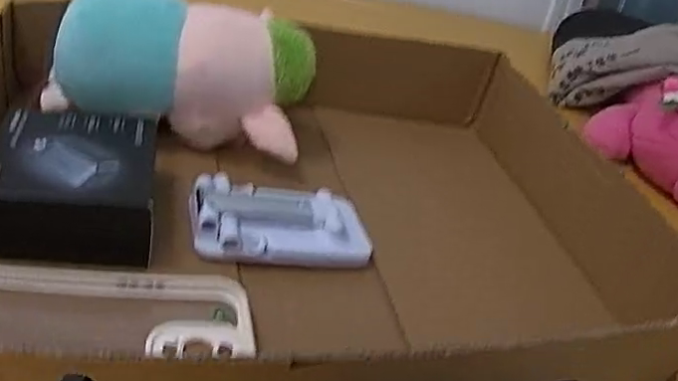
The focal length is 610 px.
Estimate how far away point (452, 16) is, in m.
1.025
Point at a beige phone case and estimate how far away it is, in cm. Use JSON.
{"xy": [109, 309], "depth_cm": 29.2}
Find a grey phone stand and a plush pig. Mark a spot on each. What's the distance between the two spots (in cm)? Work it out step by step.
Grey phone stand: at (283, 220), depth ≈ 36.2 cm
Plush pig: at (168, 76), depth ≈ 38.9 cm
Gap in the image plane ≈ 12.3 cm
Depth gap = 38.9 - 36.2 = 2.7 cm
Distance = √(gap in the image plane² + depth gap²) = √(12.3² + 2.7²) = 12.6 cm
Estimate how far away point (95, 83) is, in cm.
37.9
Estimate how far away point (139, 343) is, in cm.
27.9
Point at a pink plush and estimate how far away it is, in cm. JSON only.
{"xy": [676, 145], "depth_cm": 54.8}
